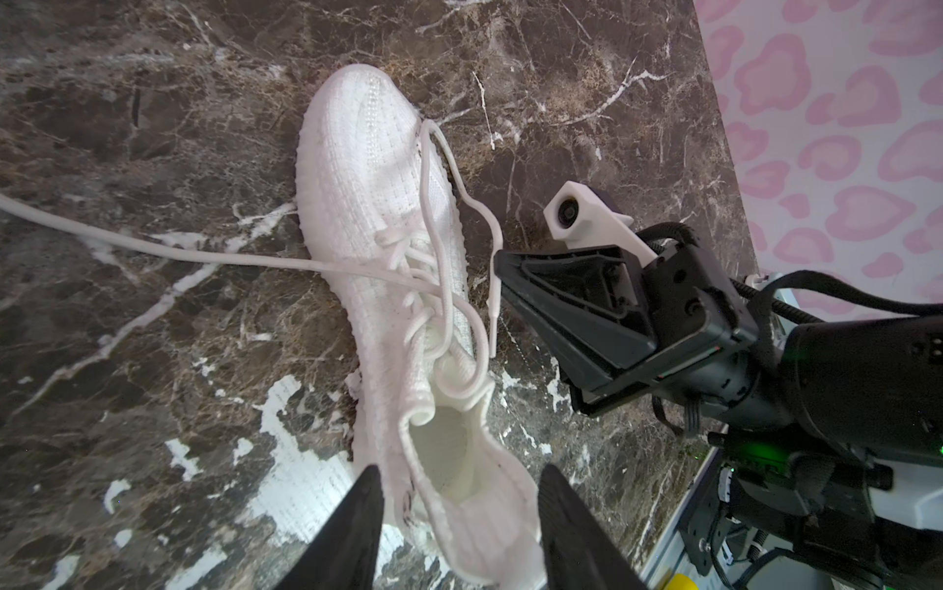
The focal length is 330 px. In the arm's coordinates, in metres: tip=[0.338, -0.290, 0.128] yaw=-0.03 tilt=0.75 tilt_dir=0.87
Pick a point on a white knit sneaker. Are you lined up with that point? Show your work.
White knit sneaker: at (489, 507)
Going straight down, the gripper lands at: (384, 428)
Gap right in the image: about 0.034 m
Gap up in the image: about -0.027 m
Image right, in the arm's axes = (cos(yaw), sin(yaw)) = (cos(-0.03), sin(-0.03)) = (1.000, -0.030)
Image up, in the arm's axes = (-sin(yaw), cos(yaw)) = (0.030, 1.000)
Move = gap right * image right + gap up * image up = 0.034 * (1.000, -0.030) + (-0.027) * (0.030, 1.000) = (0.033, -0.028) m
Target = tip + move = (0.338, -0.290) + (0.033, -0.028) = (0.371, -0.318) m
Length of the move = sqrt(0.033^2 + (-0.028)^2) = 0.043 m
Lined up (within 0.02 m)? 0.043 >= 0.02, so no
